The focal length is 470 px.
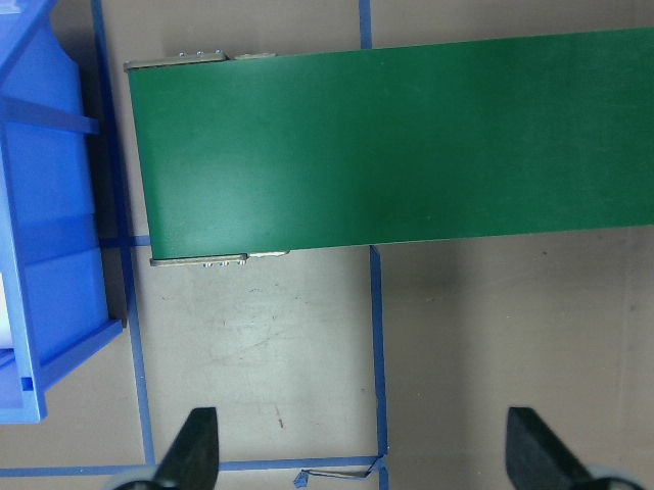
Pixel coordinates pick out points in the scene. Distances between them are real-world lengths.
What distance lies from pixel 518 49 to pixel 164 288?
37.4 cm

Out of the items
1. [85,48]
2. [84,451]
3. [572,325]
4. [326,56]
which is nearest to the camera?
[326,56]

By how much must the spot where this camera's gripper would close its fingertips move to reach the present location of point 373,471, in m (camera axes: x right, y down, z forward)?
(0.032, 0.173, 0.325)

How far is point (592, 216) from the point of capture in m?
0.377

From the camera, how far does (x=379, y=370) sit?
0.470 metres

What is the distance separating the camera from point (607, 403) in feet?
1.546

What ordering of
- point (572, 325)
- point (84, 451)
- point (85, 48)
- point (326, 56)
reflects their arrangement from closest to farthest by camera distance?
point (326, 56)
point (85, 48)
point (572, 325)
point (84, 451)

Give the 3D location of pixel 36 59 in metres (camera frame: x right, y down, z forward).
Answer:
(-0.224, -0.143, 0.360)

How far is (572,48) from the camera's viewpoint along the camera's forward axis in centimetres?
35.8

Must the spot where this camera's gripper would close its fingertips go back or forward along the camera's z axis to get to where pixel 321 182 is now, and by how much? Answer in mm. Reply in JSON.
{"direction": "forward", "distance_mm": 217}

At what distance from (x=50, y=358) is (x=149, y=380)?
5.11 inches

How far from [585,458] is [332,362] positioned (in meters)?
0.276

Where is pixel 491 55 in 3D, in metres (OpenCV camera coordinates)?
(0.123, -0.146, 0.360)

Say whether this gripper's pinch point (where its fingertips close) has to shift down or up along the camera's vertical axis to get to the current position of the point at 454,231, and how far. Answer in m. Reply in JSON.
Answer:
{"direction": "up", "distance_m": 0.070}

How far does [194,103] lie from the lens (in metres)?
0.369

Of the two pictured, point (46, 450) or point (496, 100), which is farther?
point (46, 450)

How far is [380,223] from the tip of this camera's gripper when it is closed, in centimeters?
23.5

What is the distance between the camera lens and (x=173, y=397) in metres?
0.479

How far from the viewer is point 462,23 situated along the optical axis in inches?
16.55

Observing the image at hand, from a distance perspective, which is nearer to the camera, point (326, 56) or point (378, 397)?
point (326, 56)

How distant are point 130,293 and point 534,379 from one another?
1.336ft

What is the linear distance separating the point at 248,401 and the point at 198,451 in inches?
14.63

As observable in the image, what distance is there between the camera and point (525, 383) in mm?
470

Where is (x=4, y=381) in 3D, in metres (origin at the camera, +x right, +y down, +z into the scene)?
(-0.264, 0.109, 0.382)

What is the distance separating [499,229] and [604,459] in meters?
0.291

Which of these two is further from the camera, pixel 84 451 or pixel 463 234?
pixel 84 451

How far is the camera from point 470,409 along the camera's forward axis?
47.5 centimetres
